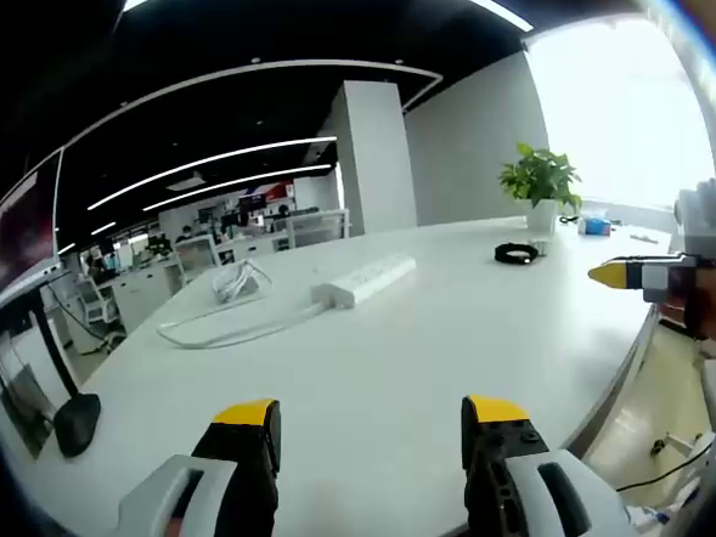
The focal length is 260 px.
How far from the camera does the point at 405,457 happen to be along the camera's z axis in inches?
4.66

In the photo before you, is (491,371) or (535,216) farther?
(535,216)

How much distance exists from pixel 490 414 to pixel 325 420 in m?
0.12

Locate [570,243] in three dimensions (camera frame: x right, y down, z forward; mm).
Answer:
(622, -82, 555)

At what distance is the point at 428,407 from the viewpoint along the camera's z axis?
0.16m

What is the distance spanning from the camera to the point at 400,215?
9.859ft

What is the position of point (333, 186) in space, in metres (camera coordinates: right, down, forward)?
(-0.526, -1.766, 5.301)

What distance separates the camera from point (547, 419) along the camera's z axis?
111 millimetres

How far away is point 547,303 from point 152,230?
20.867ft

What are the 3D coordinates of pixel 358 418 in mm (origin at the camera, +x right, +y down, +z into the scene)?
(0, 104, 156)

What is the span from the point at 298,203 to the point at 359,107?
3.06 m

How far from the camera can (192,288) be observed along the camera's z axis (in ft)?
1.86

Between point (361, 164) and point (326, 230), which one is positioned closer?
point (326, 230)

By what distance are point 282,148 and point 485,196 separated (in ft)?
13.42

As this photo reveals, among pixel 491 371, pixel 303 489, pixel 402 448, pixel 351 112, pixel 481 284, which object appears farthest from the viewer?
pixel 351 112

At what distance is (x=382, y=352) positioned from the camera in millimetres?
235

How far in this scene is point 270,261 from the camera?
0.75 meters

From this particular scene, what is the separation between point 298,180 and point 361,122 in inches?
116.10

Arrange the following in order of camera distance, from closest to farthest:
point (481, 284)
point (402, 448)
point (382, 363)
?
1. point (402, 448)
2. point (382, 363)
3. point (481, 284)

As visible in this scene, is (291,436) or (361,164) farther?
(361,164)

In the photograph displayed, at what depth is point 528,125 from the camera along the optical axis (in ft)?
5.80

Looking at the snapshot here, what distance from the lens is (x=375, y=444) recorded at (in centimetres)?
13.2

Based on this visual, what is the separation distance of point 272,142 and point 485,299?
5.13m
